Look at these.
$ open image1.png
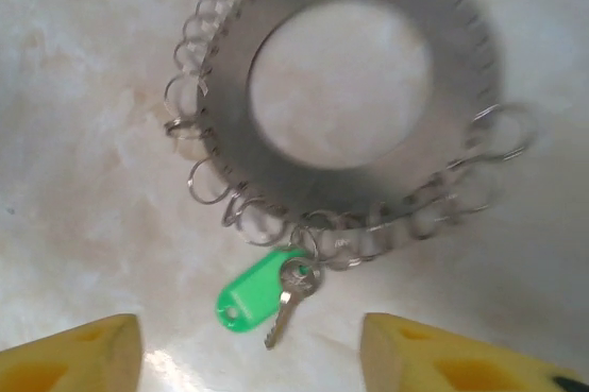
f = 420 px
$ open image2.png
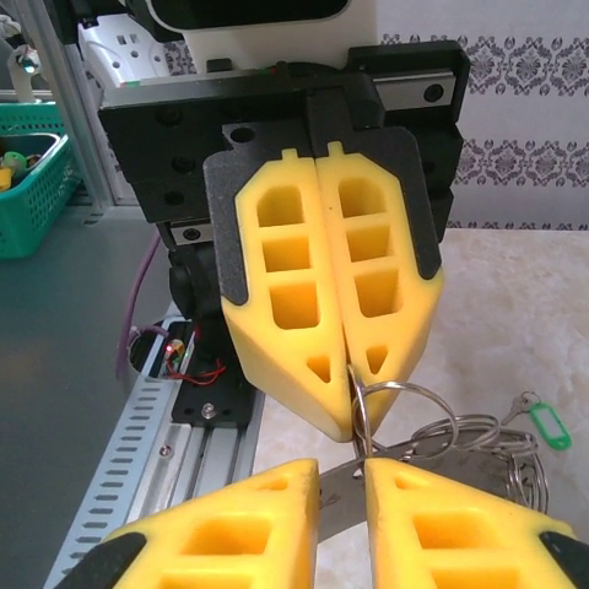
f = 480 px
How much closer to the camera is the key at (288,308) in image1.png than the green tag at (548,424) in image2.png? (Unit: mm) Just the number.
251
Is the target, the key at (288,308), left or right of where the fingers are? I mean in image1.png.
right
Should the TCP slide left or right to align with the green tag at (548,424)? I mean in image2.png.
right
